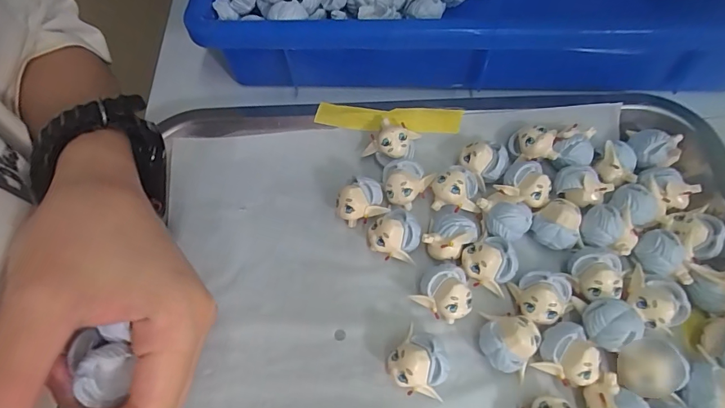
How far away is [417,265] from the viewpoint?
0.238 metres

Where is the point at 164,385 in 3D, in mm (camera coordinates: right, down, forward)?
(-69, 63, 147)

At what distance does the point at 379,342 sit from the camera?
0.730 ft

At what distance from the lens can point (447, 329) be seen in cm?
22.3

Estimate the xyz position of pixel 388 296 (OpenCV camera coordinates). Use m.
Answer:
(0.014, 0.051, 0.234)

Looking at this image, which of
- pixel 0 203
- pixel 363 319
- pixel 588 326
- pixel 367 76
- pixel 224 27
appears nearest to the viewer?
pixel 0 203

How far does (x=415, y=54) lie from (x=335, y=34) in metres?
0.051

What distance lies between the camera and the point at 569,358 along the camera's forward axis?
0.197 metres

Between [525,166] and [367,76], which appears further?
[367,76]

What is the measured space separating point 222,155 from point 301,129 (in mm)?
54

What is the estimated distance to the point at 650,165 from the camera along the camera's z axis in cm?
24.6

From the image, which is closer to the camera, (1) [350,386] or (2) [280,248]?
(1) [350,386]

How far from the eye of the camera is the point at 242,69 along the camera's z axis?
29.0 centimetres

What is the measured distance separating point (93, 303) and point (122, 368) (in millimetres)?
35

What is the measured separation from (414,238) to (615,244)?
10.6 centimetres

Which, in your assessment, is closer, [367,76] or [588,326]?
[588,326]

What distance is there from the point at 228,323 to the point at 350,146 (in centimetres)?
12.8

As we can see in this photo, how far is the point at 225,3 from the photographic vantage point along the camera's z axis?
0.272 meters

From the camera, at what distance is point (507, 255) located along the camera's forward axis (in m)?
0.220

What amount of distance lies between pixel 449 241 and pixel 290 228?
0.094 metres

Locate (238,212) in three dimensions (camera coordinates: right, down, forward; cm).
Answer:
(-7.5, 0.5, 25.6)

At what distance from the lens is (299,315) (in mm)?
229

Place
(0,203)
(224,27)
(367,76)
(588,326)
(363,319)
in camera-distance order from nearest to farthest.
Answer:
(0,203)
(588,326)
(363,319)
(224,27)
(367,76)
